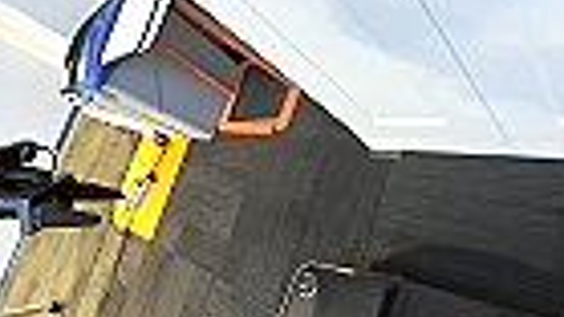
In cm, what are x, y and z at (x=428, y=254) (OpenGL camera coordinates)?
(39.0, -25.6, -95.5)

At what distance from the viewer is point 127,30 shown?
1240mm

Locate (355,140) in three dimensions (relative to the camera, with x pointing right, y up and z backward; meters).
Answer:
(0.251, 0.062, -1.235)

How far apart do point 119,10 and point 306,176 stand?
1.023 metres

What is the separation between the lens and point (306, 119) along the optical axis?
4.624 feet

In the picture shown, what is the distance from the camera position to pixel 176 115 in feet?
5.097

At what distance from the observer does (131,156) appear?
222.0cm

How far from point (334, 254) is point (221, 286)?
52.3cm

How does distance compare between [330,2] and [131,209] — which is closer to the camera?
[330,2]

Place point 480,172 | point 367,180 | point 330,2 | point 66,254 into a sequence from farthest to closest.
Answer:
point 66,254 → point 367,180 → point 480,172 → point 330,2

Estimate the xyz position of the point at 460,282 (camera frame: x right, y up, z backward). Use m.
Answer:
(0.440, -0.306, -0.880)

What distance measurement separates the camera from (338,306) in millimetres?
765

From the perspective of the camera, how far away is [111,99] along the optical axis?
1.444m

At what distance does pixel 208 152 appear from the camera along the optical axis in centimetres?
177.0

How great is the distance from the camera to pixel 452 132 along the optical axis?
905 mm

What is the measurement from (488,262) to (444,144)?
0.320 m

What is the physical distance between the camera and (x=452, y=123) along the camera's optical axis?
865 millimetres

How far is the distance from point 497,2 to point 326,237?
83.4 cm

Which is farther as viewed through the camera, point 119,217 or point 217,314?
point 119,217

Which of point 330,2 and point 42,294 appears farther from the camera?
point 42,294

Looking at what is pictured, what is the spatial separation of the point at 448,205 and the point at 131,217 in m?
1.646

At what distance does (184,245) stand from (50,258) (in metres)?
1.787

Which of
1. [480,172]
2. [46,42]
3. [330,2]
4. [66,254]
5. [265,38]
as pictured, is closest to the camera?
[330,2]
